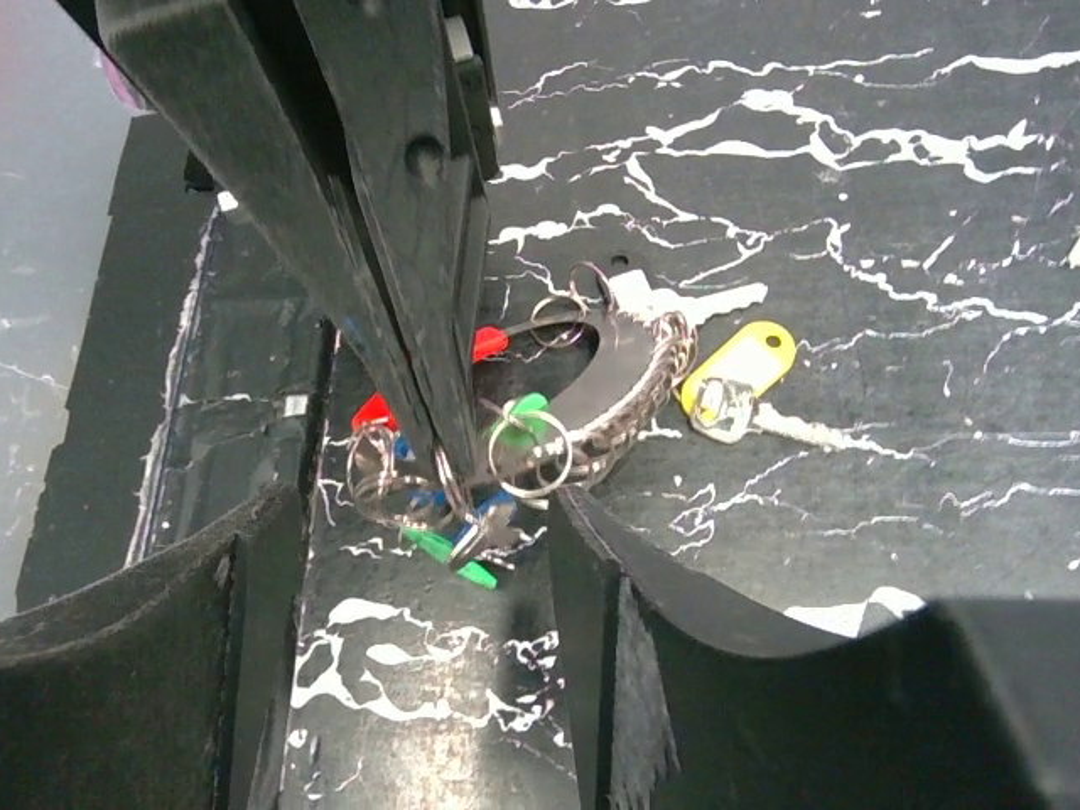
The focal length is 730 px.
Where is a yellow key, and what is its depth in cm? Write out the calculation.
Pixel: (753, 361)
Opposite edges: (717, 348), (756, 395)
Apparent size = √((756 - 717)² + (395 - 348)²) = 61 px
Actual size ≈ 2.2 cm
Distance from the camera = focal length × actual size / apparent size = 730 × 2.2 / 61 = 26.3 cm
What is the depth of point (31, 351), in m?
0.35
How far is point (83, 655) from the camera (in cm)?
6.3
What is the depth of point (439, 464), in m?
0.18
